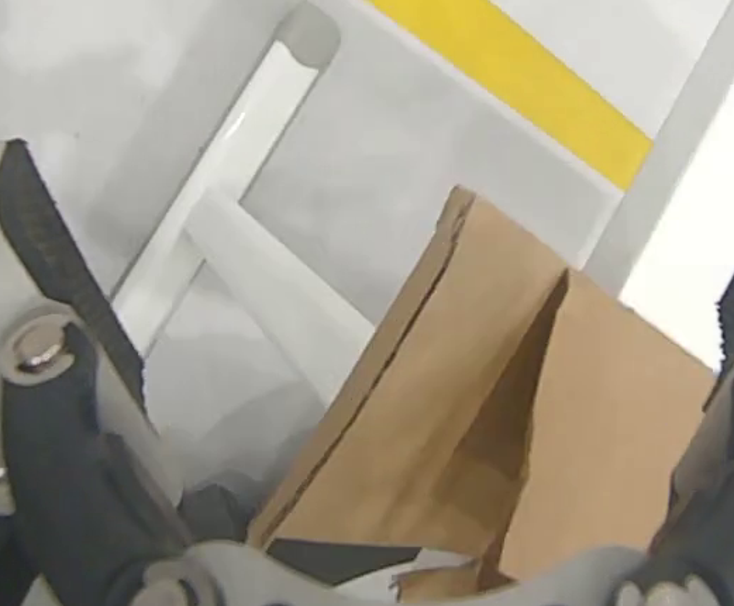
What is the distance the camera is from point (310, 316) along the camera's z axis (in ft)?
1.564

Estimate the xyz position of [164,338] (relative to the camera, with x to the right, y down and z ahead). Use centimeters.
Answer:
(-22.2, 3.7, 78.3)

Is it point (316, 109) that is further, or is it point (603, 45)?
point (603, 45)

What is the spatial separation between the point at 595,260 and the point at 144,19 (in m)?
0.614

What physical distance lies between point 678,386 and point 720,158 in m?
0.065

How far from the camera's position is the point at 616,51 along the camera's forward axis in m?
0.951

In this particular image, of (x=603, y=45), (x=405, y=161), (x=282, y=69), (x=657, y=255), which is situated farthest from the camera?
(x=603, y=45)

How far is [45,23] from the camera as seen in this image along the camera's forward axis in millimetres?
624

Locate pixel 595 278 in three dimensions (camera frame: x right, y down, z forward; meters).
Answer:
(0.065, -0.006, 0.190)

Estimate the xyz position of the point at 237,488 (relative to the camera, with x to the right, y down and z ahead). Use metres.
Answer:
(-0.157, 0.222, 0.896)

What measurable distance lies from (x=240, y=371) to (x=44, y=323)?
2.503 feet

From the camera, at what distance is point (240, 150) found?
0.730 metres

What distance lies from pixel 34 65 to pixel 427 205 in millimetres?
488

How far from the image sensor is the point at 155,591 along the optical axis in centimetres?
6.5

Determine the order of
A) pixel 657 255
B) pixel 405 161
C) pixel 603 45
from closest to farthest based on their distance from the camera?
pixel 657 255 < pixel 405 161 < pixel 603 45

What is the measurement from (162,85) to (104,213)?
146mm

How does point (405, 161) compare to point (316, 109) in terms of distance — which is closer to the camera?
point (316, 109)

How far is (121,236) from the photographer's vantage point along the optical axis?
2.413 feet

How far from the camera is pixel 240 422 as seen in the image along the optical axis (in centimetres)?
86.4

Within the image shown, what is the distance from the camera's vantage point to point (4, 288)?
8.8cm

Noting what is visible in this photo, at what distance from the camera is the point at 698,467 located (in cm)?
8.3

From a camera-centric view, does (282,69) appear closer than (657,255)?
No

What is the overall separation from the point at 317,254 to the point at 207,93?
0.784 feet
